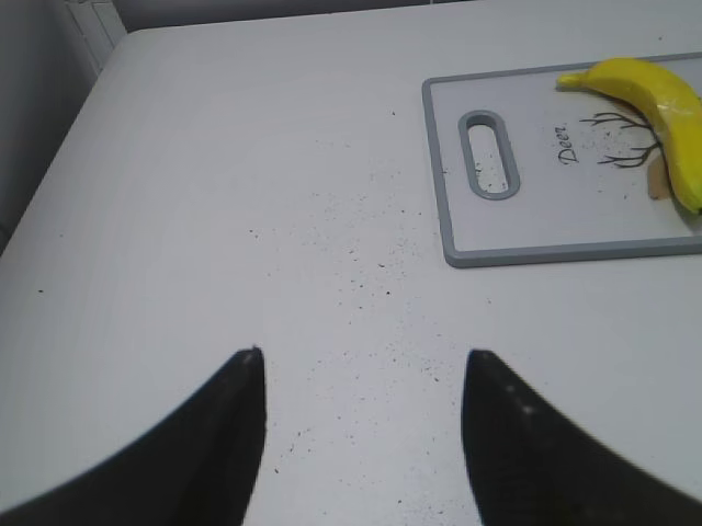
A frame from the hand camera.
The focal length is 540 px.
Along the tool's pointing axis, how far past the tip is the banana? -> 366 mm more.
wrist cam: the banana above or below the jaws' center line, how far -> About 41 mm up.
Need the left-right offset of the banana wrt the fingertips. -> Roughly 234 mm right for the banana.
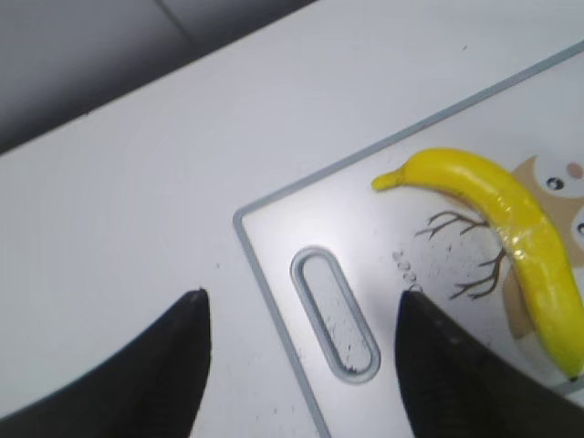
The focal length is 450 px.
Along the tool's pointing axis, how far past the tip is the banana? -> 204 mm more.
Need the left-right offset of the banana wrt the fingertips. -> Roughly 114 mm right for the banana.
